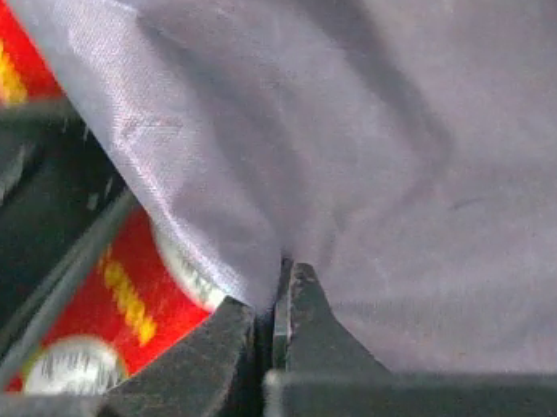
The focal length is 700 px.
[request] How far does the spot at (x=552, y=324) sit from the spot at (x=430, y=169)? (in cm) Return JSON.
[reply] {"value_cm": 6.1}
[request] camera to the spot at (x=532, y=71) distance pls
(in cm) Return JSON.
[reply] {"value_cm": 19.7}
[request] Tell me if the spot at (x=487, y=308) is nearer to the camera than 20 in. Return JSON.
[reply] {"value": true}
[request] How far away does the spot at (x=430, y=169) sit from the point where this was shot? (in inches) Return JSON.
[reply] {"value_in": 7.3}
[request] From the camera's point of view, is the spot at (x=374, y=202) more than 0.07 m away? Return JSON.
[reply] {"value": true}
